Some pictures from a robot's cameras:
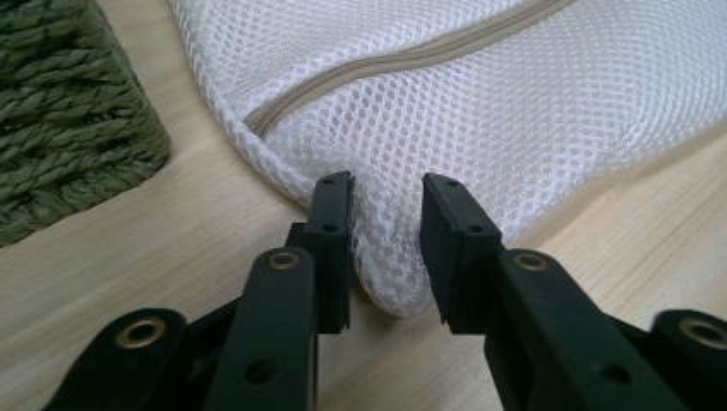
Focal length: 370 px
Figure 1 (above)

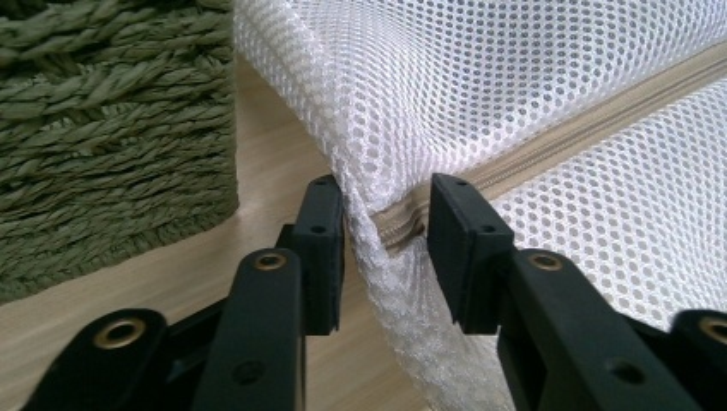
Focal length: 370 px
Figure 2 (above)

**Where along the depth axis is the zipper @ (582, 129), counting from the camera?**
It's 16.9 cm away.

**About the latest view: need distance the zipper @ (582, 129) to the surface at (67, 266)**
Estimated: 21.1 cm.

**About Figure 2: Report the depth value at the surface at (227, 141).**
Roughly 10.8 cm from the viewpoint.

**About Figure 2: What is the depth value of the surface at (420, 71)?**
It's roughly 16.8 cm from the lens.

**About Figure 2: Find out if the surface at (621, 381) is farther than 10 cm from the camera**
No

